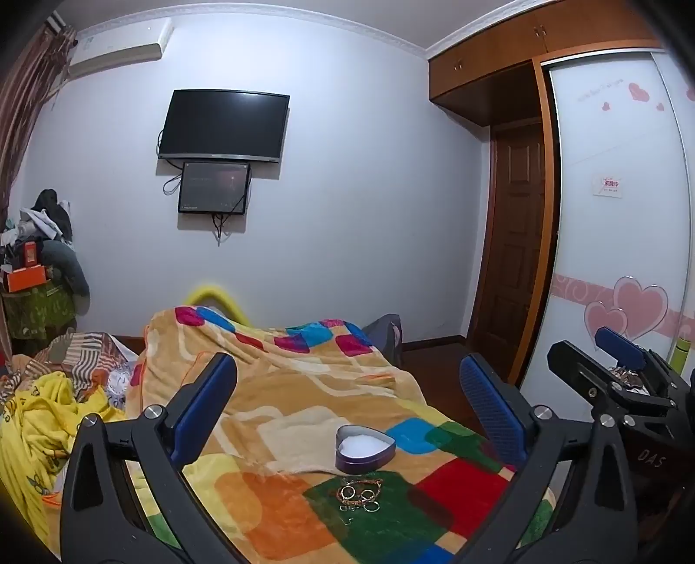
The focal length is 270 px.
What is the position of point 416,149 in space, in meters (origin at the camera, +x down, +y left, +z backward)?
(-0.952, -0.497, -1.739)

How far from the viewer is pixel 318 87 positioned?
1.387 meters

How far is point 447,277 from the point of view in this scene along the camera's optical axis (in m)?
2.095

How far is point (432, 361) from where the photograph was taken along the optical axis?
195.3 cm

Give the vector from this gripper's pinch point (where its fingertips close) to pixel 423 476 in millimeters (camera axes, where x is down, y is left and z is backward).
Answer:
(265, -114, -182)

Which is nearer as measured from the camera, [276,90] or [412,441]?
[412,441]

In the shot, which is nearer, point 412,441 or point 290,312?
point 412,441

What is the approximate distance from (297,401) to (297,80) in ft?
5.704

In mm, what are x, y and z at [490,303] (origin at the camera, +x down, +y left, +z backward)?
(200, -1194, -2011)

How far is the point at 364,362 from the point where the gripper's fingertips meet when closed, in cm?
76.7

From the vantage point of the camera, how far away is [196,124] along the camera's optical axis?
3.680ft

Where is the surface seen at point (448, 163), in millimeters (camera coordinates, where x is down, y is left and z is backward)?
(-921, -794, -1868)

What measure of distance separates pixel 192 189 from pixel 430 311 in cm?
191.1

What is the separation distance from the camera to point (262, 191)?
1.429m

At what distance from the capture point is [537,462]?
0.147 ft

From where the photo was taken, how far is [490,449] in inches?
14.86

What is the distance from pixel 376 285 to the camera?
72.68 inches

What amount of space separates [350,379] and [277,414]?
297mm

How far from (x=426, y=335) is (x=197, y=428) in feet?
7.346

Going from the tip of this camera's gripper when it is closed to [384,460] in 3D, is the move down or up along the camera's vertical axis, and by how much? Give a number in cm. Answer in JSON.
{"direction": "down", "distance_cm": 24.7}

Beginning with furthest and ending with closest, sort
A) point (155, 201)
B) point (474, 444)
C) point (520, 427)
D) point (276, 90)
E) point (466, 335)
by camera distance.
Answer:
point (466, 335), point (276, 90), point (155, 201), point (474, 444), point (520, 427)

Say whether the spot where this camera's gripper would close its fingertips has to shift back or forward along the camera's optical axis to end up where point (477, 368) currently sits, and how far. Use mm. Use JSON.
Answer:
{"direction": "back", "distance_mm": 35}

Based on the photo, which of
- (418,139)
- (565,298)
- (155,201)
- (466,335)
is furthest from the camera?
(466,335)

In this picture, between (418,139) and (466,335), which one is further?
(466,335)

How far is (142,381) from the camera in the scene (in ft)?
1.678

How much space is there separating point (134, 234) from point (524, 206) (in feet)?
8.695

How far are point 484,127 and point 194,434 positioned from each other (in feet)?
8.755
